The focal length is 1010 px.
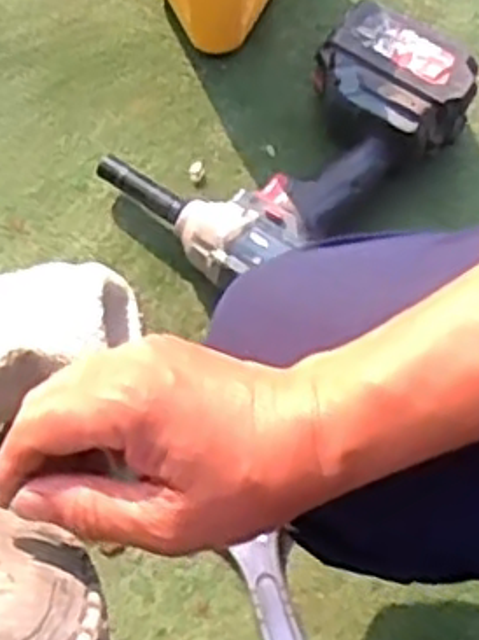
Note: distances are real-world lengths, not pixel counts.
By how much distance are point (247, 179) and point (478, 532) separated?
1.339 feet

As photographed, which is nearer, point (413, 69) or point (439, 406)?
point (439, 406)

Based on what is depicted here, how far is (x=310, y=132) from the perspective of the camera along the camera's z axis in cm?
84.3

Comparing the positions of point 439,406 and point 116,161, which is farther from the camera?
point 116,161

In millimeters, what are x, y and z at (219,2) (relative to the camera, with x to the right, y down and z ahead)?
(-17, -262, 816)

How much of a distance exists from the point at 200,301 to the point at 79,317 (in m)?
0.099

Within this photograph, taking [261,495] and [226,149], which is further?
[226,149]

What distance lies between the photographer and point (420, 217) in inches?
31.70

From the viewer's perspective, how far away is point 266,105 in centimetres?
83.5

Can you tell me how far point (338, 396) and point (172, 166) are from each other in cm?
42.3

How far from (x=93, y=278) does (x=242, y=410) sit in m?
0.353

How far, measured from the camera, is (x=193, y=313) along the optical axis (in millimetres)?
771

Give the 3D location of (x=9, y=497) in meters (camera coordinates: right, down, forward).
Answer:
(-0.097, 0.074, 0.443)

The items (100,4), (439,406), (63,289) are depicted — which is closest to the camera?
(439,406)

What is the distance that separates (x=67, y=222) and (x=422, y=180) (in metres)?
0.290

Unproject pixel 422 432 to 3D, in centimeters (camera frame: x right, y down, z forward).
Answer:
(7.5, 4.6, 42.3)

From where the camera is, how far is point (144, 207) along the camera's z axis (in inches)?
31.16

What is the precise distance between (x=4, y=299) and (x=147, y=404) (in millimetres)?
374

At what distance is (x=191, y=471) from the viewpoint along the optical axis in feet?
1.366

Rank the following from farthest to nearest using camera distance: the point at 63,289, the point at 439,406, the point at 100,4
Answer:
the point at 100,4, the point at 63,289, the point at 439,406

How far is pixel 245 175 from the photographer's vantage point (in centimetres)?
81.7

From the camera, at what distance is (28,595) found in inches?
16.03

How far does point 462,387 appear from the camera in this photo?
1.351 feet
